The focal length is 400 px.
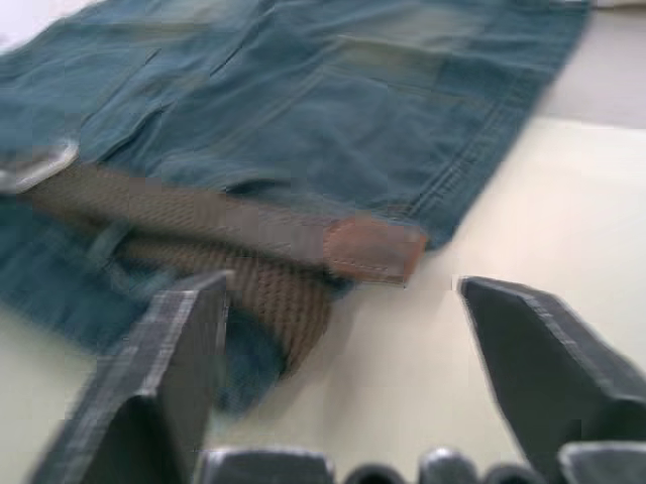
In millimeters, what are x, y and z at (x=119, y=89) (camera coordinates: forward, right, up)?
(327, -171, 127)

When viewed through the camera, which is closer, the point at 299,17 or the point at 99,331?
the point at 99,331

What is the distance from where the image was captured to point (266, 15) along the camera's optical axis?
368 millimetres

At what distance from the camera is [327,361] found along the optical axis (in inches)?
6.13

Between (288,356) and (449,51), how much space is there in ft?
0.922

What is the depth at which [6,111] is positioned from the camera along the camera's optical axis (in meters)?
0.320

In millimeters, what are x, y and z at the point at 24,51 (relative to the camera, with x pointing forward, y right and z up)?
(404, -311, 196)

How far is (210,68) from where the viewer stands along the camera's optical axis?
12.84 inches

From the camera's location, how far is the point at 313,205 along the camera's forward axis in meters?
0.204

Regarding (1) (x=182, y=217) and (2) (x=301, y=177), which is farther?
(2) (x=301, y=177)

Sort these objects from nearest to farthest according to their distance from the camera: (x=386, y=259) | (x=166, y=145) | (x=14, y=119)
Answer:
(x=386, y=259) → (x=166, y=145) → (x=14, y=119)

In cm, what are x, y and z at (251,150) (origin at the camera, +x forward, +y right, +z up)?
(25.3, -4.6, 5.8)

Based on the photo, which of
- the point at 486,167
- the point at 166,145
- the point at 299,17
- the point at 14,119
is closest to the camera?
the point at 486,167

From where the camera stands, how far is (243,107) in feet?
0.941

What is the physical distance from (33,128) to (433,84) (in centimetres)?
30.2

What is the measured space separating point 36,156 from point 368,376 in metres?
0.229

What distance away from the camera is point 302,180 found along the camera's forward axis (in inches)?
8.88

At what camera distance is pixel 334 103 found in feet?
0.914

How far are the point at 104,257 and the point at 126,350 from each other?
0.466 feet

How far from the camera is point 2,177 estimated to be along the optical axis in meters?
0.219

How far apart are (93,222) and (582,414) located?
0.211 metres

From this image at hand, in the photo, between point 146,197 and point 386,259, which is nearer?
point 386,259

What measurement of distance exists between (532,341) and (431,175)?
156 millimetres
